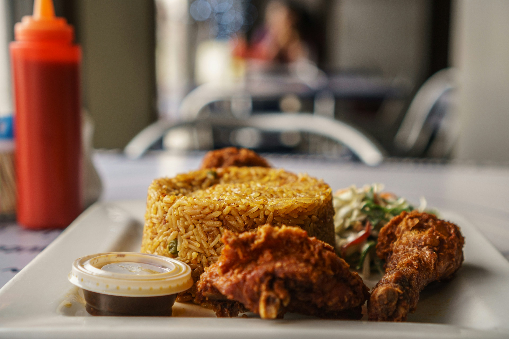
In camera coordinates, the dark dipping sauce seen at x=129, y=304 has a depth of 40.5 cm.
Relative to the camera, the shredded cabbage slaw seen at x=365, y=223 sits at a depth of 59.3 cm.
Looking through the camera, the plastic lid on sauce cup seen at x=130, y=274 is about 41.8 cm away.
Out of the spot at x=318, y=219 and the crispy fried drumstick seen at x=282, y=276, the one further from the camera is the spot at x=318, y=219.
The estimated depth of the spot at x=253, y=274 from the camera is 39.0 cm.
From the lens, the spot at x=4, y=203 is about 61.7 cm away.
